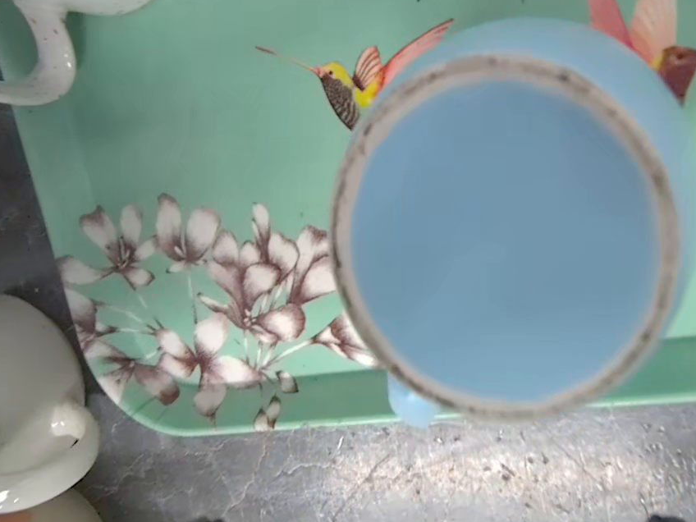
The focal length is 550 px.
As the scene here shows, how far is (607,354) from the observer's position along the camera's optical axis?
0.271 ft

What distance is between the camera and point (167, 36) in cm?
22.7

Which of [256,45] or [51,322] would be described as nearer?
[256,45]

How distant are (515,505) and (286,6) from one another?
0.20 meters

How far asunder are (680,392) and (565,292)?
0.11m

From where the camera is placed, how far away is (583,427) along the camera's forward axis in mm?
195

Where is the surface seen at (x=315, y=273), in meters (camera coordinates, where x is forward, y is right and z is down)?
(0.223, -0.011, 0.004)

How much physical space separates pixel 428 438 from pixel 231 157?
131 mm

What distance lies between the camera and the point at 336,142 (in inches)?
8.11

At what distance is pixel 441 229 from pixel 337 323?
0.14m

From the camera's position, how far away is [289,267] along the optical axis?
0.23 meters

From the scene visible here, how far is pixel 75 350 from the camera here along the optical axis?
293 mm

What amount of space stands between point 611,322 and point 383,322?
0.04 meters

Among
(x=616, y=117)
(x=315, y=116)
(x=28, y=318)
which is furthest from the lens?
(x=28, y=318)

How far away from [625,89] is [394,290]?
0.160 feet

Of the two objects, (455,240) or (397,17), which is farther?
(397,17)

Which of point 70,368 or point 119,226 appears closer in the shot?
point 119,226

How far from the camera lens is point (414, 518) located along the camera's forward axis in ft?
0.77

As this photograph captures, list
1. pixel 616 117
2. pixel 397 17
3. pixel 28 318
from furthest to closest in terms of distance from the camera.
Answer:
1. pixel 28 318
2. pixel 397 17
3. pixel 616 117

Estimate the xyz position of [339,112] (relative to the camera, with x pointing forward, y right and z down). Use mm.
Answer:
(203, -2, -51)

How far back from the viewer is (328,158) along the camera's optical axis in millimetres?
209

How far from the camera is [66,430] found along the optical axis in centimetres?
27.6

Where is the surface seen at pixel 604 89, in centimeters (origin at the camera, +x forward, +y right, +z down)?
(7.5, 3.8, -2.4)
